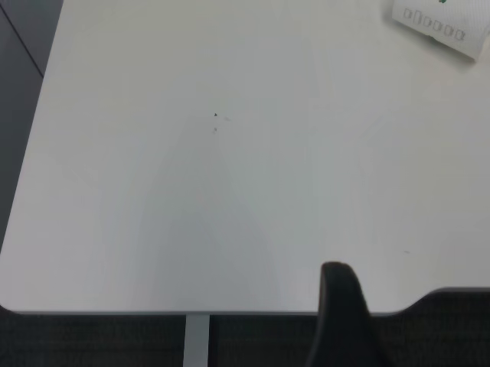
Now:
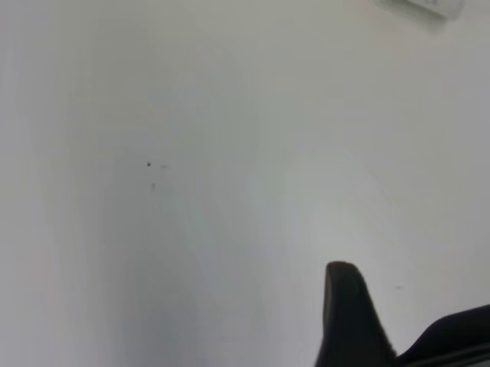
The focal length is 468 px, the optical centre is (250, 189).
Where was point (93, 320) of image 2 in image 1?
[135, 215]
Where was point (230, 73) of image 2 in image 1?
[297, 68]
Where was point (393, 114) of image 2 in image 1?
[424, 119]
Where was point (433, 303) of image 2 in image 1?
[438, 270]
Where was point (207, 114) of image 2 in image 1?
[271, 90]
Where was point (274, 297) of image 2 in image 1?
[294, 233]
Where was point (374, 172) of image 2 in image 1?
[401, 157]
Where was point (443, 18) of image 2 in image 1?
[475, 64]
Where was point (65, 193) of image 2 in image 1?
[145, 120]
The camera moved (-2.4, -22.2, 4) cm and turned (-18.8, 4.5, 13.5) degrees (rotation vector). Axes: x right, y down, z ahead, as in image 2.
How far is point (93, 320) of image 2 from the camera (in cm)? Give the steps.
Match in image 1: (135, 215)
Lens distortion: small
Without the rotation = (135, 215) rotated by (18.8, -4.5, -13.5) degrees = (83, 91)
Shift in y = 91 − 320 = -229 px
Pixels from centre = 91 − 189 = -98 px
Depth = (focal length × move down − pixels from centre × move ahead) ÷ shift = (468 × (-22.2) − (-98) × 4) ÷ (-229) = (-10389.6 − (-392)) ÷ (-229) = -9997.6 ÷ (-229) = 43.7 cm
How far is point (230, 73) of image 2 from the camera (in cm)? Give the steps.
Match in image 1: (297, 68)
Lens distortion: small
Without the rotation = (297, 68) rotated by (18.8, -4.5, -13.5) degrees = (210, -121)
Shift in y = -121 − 73 = -194 px
Pixels from centre = -121 − 189 = -310 px
Depth = (focal length × move down − pixels from centre × move ahead) ÷ shift = (468 × (-22.2) − (-310) × 4) ÷ (-194) = (-10389.6 − (-1240)) ÷ (-194) = -9149.6 ÷ (-194) = 47.2 cm
